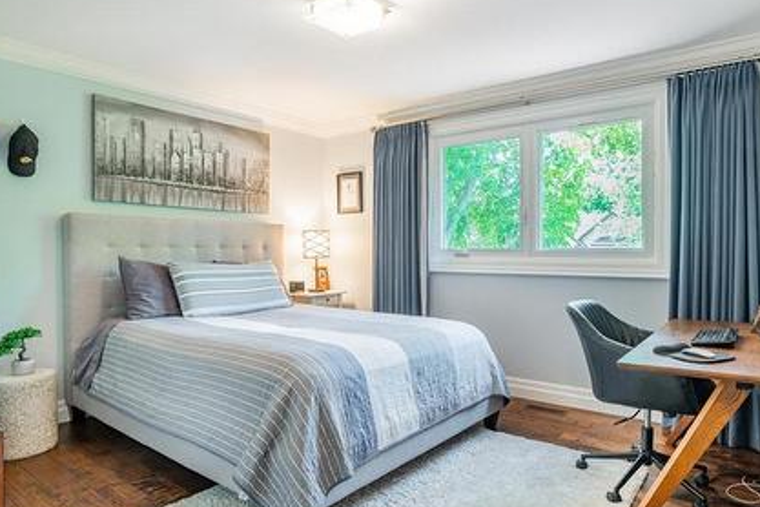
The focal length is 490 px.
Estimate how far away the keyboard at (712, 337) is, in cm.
204.8
